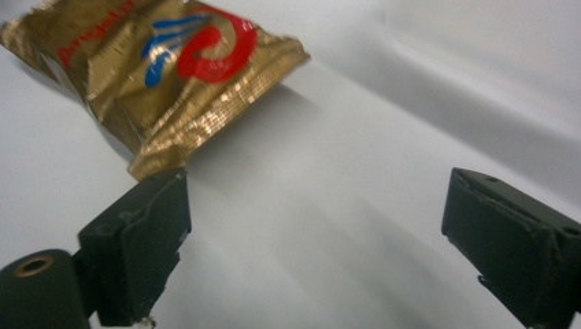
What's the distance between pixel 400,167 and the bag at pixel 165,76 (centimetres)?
11.6

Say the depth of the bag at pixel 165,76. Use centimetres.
12.9

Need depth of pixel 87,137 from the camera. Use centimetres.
17.1

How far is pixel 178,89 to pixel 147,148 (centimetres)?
2.8

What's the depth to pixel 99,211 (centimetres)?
14.7

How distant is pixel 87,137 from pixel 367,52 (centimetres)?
17.2

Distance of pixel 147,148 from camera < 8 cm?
no

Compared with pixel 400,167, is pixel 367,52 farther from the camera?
yes

